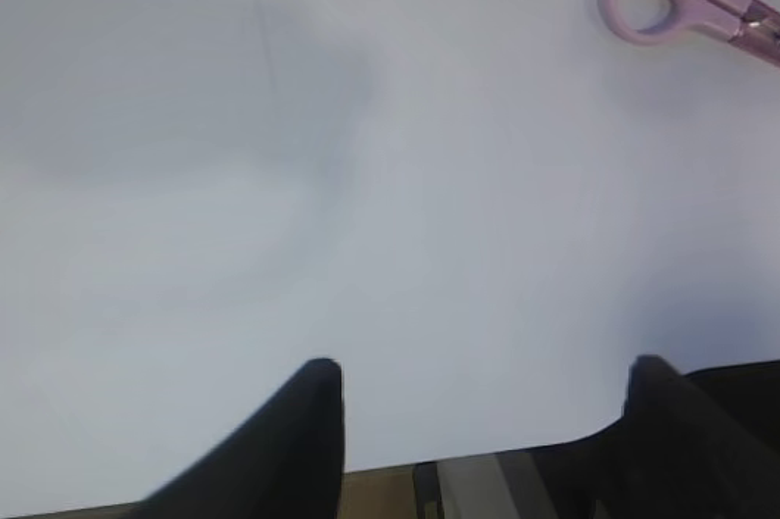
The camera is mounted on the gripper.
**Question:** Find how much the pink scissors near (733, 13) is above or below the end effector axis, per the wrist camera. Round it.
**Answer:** Up 5 centimeters

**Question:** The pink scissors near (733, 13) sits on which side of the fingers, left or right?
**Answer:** Right

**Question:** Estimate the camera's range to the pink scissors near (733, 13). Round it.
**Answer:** 28 centimeters

